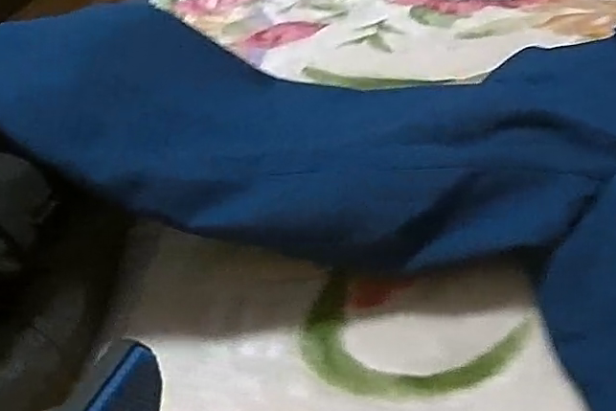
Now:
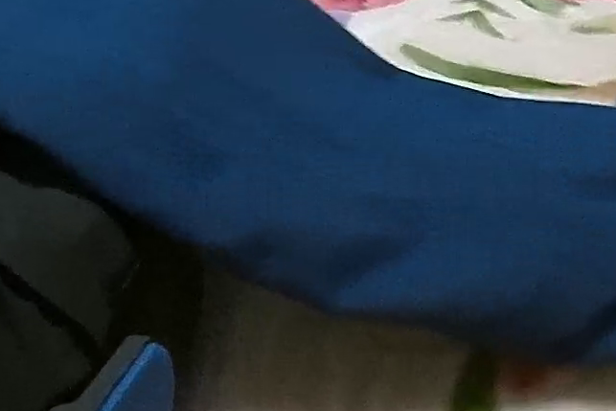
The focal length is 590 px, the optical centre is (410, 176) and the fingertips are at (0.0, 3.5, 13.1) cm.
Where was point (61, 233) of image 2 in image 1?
[5, 174]
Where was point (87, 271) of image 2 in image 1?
[19, 197]
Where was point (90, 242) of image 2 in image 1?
[23, 181]
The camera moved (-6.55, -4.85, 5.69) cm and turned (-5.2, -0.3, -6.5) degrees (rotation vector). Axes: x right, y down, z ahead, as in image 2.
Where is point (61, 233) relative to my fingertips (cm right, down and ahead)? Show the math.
Same point in image 1: (5, 174)
Lens distortion: too large to triangulate
Depth by eye: about 13.6 cm
Right of the camera: about -9.2 cm
Down from the camera: about 1.5 cm
From the fingertips = (right, down, depth) - fingertips = (-9.2, 1.5, 13.6) - (0.0, 3.5, 13.1) = (-9.2, -2.0, 0.5) cm
Between the fingers? no
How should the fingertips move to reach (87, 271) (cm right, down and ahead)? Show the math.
Same point in image 1: (19, 197)
Lens distortion: too large to triangulate
Depth by eye: about 14.0 cm
Right of the camera: about -8.7 cm
Down from the camera: about 2.5 cm
From the fingertips = (right, down, depth) - fingertips = (-8.7, 2.5, 14.0) - (0.0, 3.5, 13.1) = (-8.7, -1.0, 0.9) cm
Between the fingers? no
